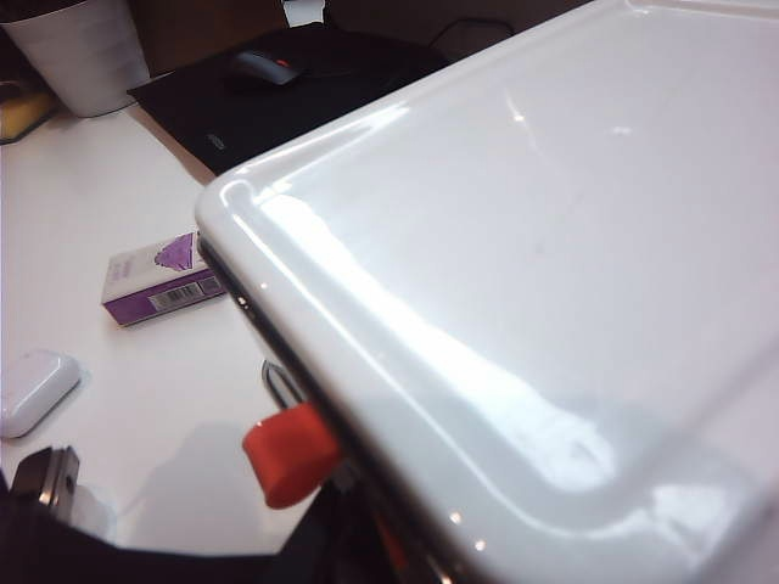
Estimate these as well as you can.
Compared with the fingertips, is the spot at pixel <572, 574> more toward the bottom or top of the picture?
bottom
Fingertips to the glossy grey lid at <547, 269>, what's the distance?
approx 5.3 centimetres
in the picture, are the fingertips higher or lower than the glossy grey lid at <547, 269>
lower
